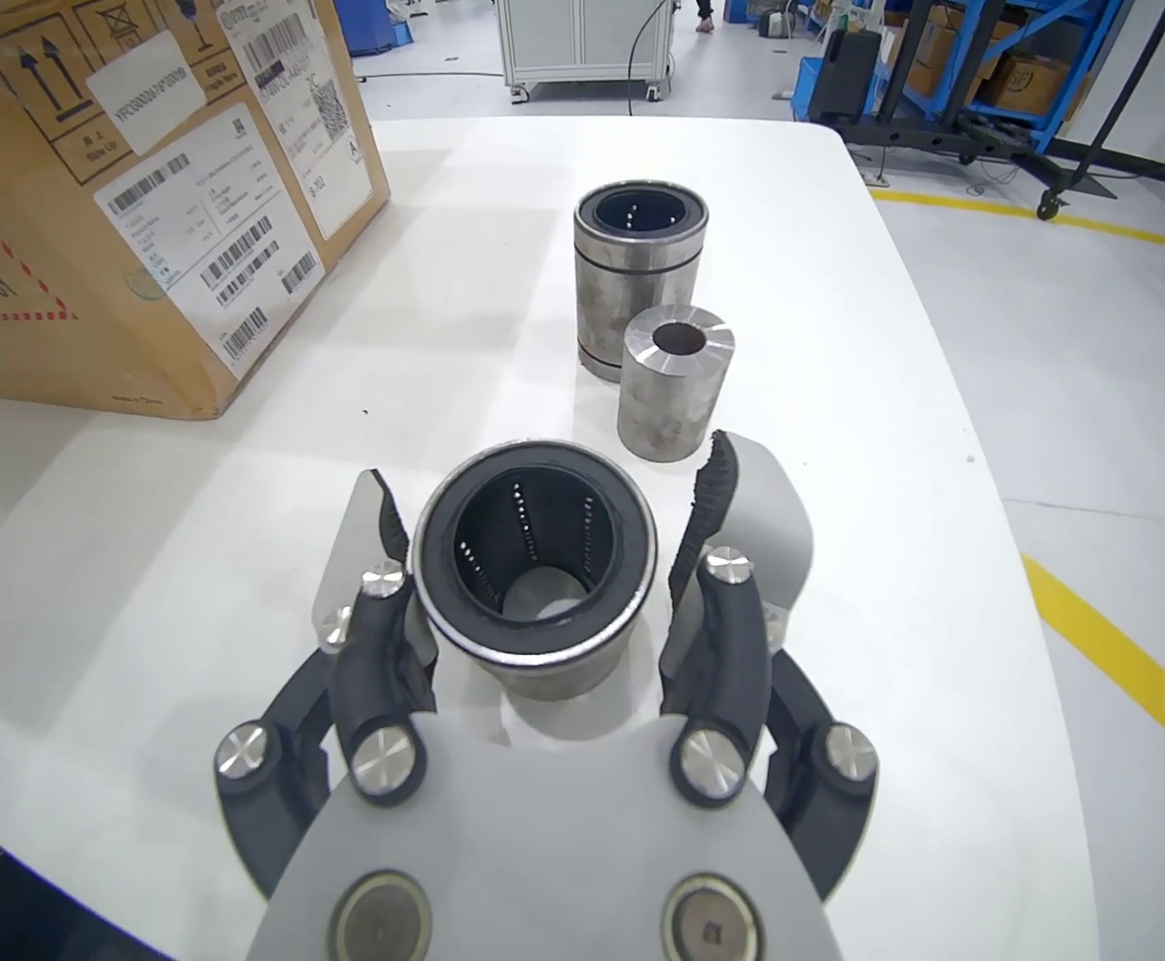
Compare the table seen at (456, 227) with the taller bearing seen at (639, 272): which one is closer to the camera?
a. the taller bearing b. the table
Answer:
a.
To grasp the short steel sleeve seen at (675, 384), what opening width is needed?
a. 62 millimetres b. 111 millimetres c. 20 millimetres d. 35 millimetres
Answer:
d.
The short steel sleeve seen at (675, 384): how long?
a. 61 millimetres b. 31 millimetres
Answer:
a.
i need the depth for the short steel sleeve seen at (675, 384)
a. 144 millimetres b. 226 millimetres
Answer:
a.
